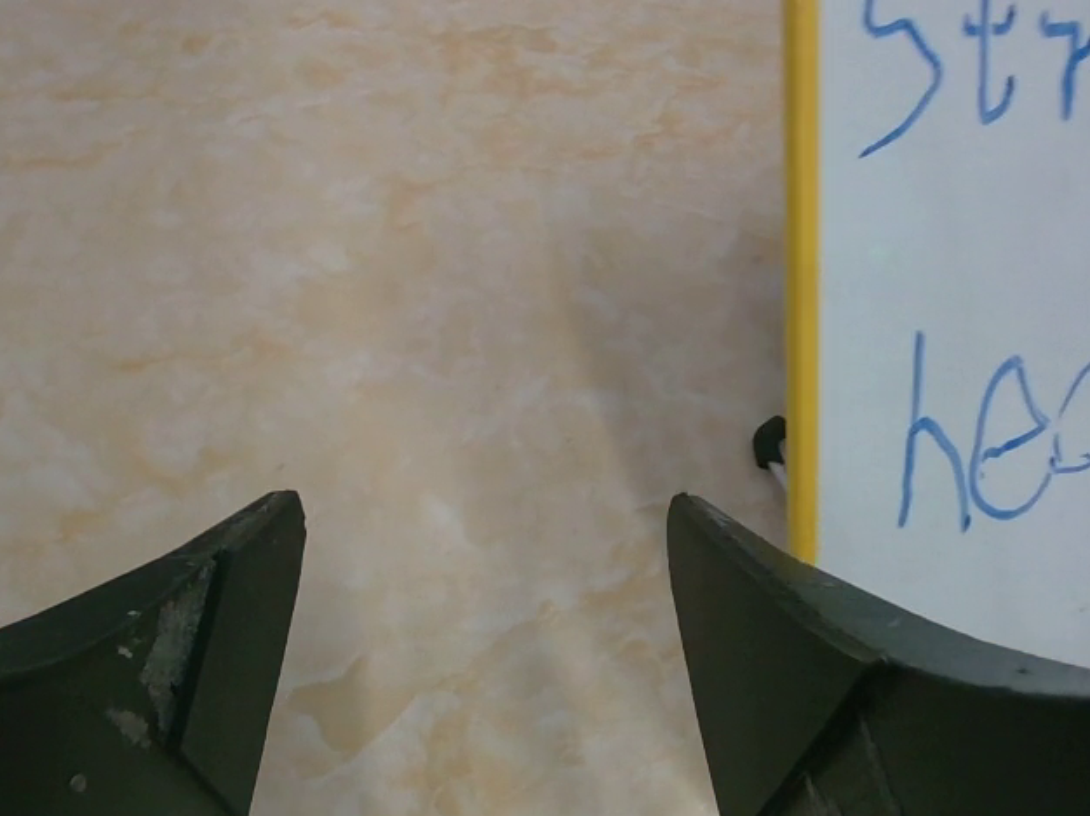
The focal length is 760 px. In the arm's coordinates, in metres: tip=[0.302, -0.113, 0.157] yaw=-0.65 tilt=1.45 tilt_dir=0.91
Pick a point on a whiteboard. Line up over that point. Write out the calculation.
Whiteboard: at (996, 192)
Spot straight below the gripper: (431, 686)
Offset right in the image ~ 0.128 m
Offset up in the image ~ 0.086 m
Image right, in the arm's axes = (cos(yaw), sin(yaw)) = (cos(-0.65), sin(-0.65)) = (0.796, -0.605)
Image up, in the arm's axes = (-sin(yaw), cos(yaw)) = (0.605, 0.796)
Move = offset right * image right + offset up * image up = 0.128 * (0.796, -0.605) + 0.086 * (0.605, 0.796) = (0.154, -0.009) m
New position = tip + move = (0.302, -0.113) + (0.154, -0.009) = (0.456, -0.122) m
Distance to move = sqrt(0.154**2 + (-0.009)**2) = 0.154 m
Already lined up (within 0.02 m)? 0.154 >= 0.02, so no
